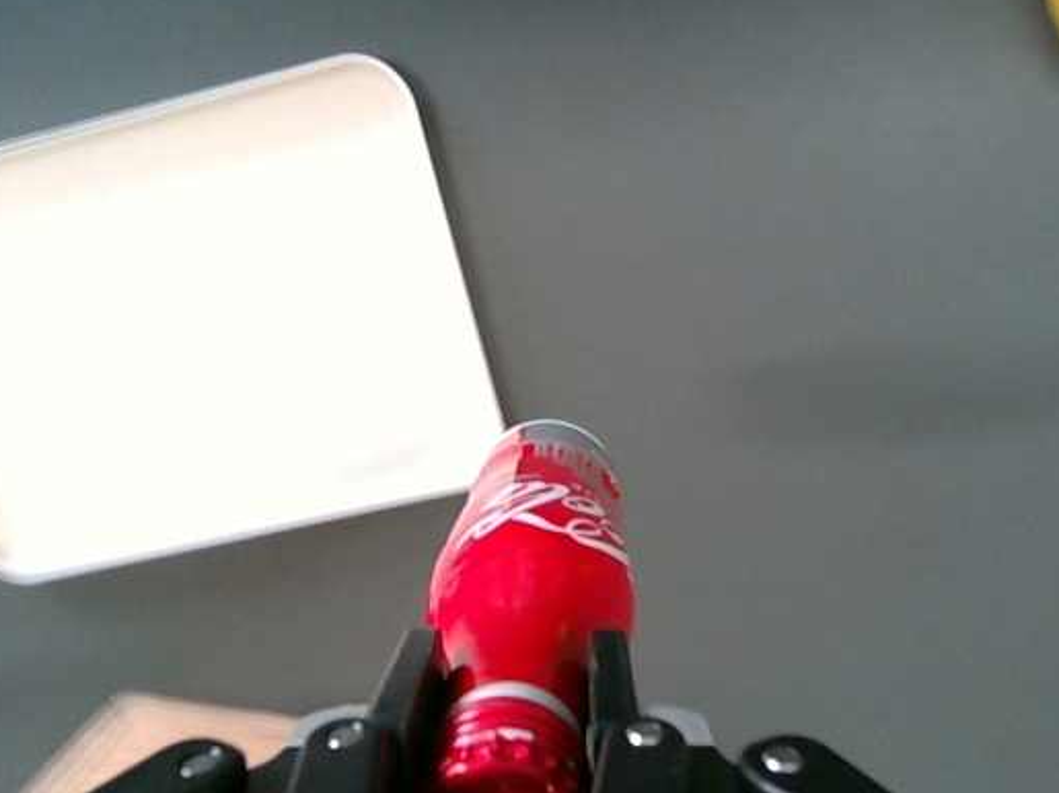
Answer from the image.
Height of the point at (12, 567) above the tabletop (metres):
0.000
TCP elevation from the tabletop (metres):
0.324
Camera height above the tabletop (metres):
0.458
